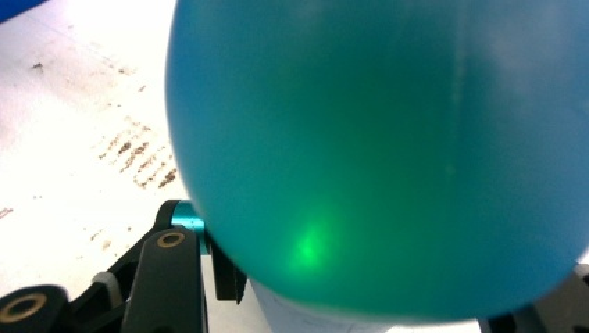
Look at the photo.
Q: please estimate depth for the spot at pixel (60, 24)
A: About 29.9 centimeters.
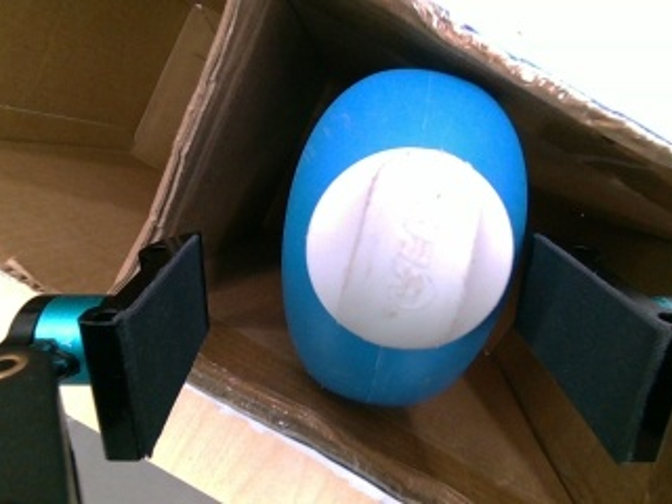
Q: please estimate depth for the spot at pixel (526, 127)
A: About 12.5 centimeters.
